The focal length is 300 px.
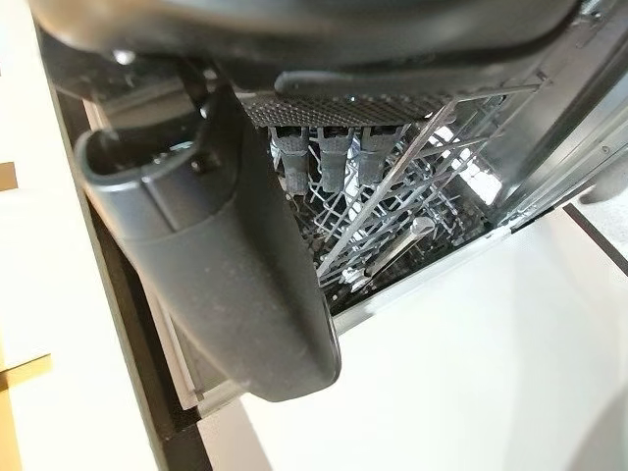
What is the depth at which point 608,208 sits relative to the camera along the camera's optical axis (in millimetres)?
666

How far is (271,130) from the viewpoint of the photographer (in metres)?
0.122

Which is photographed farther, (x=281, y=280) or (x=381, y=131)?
(x=381, y=131)

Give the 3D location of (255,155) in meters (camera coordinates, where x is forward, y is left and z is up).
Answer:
(0.061, 0.012, 0.018)

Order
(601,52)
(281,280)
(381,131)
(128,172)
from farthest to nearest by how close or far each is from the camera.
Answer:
1. (601,52)
2. (381,131)
3. (281,280)
4. (128,172)

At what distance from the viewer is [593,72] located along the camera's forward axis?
266 mm

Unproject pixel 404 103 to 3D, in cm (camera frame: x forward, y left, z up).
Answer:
(7.6, -2.3, 3.6)

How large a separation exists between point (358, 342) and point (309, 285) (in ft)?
0.921

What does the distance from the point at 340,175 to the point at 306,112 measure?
0.266ft

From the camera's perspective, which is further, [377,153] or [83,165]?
[377,153]

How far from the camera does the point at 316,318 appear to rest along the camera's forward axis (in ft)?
0.273

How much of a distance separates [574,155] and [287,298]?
411 millimetres

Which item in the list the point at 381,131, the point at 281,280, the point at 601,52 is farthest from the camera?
the point at 601,52

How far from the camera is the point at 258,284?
0.064 metres

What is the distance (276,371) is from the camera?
84 millimetres

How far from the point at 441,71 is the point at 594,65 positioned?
0.325 m

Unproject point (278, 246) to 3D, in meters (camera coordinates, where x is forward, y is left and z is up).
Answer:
(0.066, 0.008, 0.000)

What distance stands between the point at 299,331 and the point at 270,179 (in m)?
0.040

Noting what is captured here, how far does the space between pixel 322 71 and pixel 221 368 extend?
0.078 m

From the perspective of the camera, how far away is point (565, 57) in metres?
0.270

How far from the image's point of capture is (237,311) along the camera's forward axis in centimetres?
6.7

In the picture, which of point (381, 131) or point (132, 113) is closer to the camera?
point (132, 113)

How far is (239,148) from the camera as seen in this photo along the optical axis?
0.185 ft
